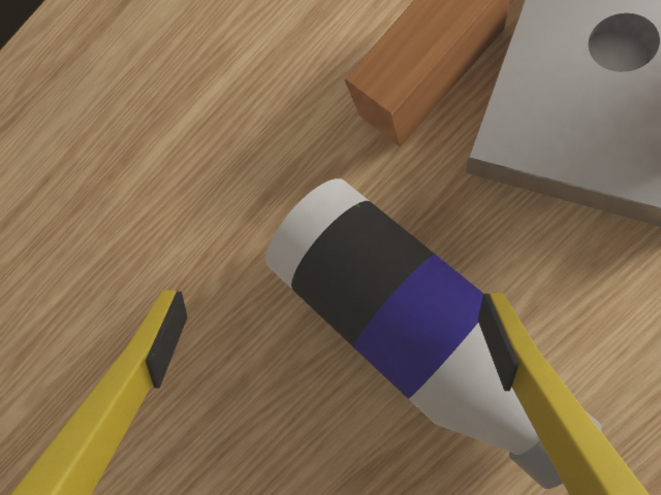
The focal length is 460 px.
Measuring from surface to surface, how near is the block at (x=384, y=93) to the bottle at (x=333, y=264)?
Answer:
About 3.1 centimetres
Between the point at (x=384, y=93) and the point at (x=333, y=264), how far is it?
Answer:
About 7.4 centimetres
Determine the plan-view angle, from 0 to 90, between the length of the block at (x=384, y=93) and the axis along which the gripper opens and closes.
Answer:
About 48°
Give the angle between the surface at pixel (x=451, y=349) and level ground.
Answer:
About 3°
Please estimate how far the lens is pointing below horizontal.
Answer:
About 73°
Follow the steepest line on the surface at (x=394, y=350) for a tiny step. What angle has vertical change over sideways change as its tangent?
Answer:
About 30°
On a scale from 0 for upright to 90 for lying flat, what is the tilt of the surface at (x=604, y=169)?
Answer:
About 90°
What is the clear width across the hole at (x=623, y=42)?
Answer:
About 2.5 centimetres
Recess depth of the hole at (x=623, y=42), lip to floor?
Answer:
About 1.2 centimetres
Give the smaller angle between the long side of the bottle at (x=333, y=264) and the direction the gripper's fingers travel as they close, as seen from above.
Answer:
About 42°
